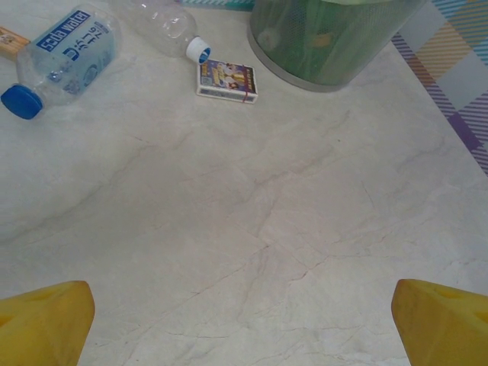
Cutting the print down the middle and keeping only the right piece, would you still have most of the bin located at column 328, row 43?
yes
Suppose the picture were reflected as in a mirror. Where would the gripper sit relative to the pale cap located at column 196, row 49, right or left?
left
